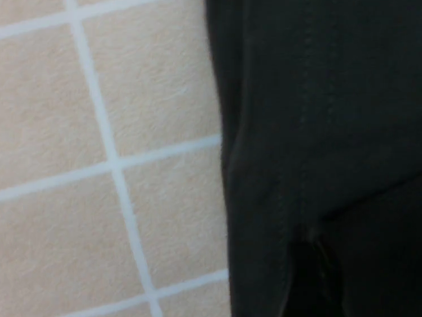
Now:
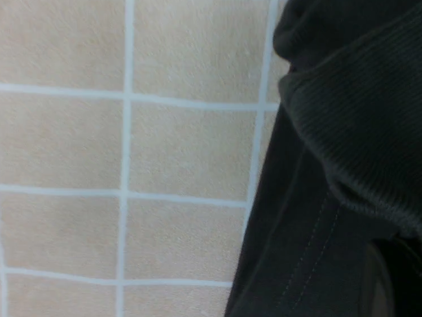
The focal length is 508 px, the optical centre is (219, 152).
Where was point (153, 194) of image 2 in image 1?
[136, 145]
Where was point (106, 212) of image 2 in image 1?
[81, 195]
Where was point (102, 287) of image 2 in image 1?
[109, 314]
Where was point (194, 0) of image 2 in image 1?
out of view
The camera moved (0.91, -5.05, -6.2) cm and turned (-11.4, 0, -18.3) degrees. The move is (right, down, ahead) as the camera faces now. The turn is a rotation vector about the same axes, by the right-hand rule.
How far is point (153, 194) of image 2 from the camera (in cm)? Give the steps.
Same point in image 1: (136, 145)
Lens distortion: small
Corrected for the turn = (136, 145) rotated by (11.4, 0, 18.3) degrees = (157, 17)
Disparity in y = 17 - 194 = -177 px
Pixels from centre = 17 - 152 = -135 px
Depth = (focal length · move down - pixels from centre · move ahead) / disparity = (508 · (-5.05) - (-135) · (-6.2)) / (-177) = (-2565.4 - 837) / (-177) = -3402.4 / (-177) = 19.2 cm
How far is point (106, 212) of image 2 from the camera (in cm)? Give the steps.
Same point in image 1: (81, 195)
Lens distortion: small
Corrected for the turn = (81, 195) rotated by (11.4, 0, 18.3) degrees = (89, 49)
Disparity in y = 49 - 212 = -163 px
Pixels from centre = 49 - 152 = -103 px
Depth = (focal length · move down - pixels from centre · move ahead) / disparity = (508 · (-5.05) - (-103) · (-6.2)) / (-163) = (-2565.4 - 638.6) / (-163) = -3204 / (-163) = 19.7 cm
